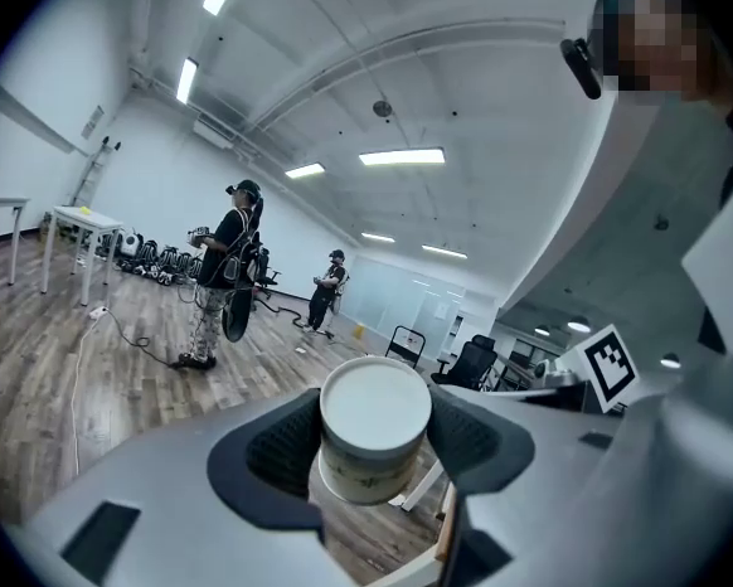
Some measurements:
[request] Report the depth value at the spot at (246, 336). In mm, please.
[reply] Approx. 2222 mm.
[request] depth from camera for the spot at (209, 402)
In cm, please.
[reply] Approx. 99.8 cm.
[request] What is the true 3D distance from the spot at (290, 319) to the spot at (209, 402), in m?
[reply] Approx. 2.928 m.
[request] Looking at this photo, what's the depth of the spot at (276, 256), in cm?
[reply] Approx. 535.1 cm.
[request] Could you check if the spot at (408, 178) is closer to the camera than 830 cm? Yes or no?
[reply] Yes.
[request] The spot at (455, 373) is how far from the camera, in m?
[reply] Approx. 2.463 m.
